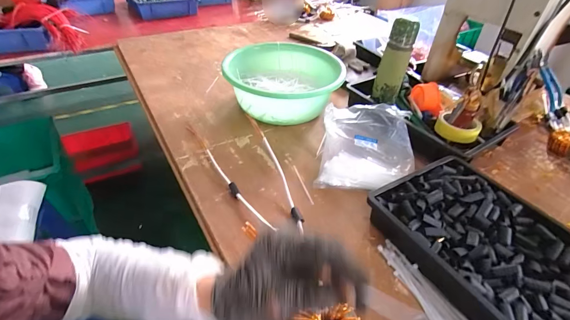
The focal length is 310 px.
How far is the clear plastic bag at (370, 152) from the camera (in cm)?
68.0
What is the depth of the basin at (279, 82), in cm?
83.8
